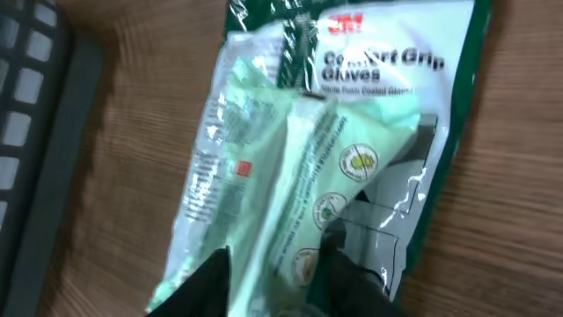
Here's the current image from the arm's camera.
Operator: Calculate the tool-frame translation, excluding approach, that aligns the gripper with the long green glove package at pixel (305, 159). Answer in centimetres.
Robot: 0.9 to the right; 3.1 up
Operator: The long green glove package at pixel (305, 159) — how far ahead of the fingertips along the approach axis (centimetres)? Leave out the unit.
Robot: 1.5
